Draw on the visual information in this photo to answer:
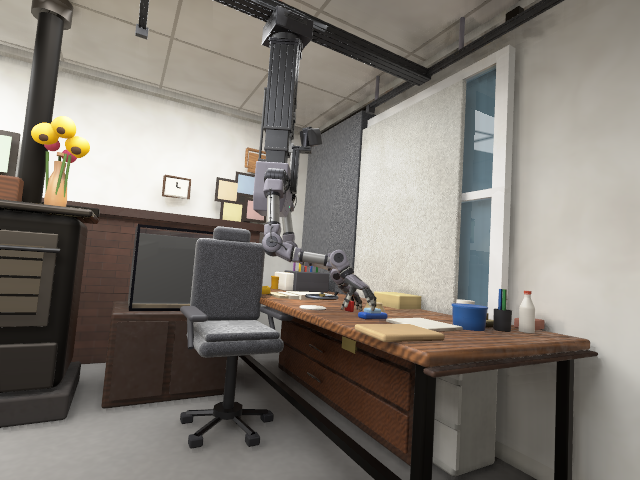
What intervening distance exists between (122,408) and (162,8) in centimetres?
268.2

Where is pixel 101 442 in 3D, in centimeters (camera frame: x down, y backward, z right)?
(108.2, -188.3, -116.8)

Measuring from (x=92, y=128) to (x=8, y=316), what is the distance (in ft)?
6.641

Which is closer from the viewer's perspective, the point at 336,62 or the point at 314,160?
the point at 336,62

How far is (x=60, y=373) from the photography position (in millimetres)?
2152

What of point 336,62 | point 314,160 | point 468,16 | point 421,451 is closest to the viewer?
point 421,451

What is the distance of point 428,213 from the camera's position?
2.449 meters

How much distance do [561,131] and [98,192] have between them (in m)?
3.686

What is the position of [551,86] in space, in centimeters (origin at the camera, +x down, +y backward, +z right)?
(-84.8, -194.6, 127.9)

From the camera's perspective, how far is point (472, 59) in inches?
95.70

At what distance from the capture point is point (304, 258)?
5.233 ft

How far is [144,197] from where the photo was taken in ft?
11.562

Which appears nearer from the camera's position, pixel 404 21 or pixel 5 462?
pixel 5 462

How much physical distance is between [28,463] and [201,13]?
9.071ft

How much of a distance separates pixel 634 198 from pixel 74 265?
9.951 ft

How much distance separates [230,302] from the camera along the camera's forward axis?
7.797 feet

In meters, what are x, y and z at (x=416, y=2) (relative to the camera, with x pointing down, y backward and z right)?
(-1.467, -2.176, 0.596)

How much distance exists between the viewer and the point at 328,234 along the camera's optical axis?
3.583 meters

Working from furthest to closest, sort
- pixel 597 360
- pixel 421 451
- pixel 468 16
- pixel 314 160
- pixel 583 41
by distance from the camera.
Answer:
pixel 314 160 → pixel 468 16 → pixel 583 41 → pixel 597 360 → pixel 421 451

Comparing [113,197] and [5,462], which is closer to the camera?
[5,462]

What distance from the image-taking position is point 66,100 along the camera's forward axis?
323.2 centimetres

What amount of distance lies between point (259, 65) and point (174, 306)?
2.090m

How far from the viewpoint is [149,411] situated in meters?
2.291
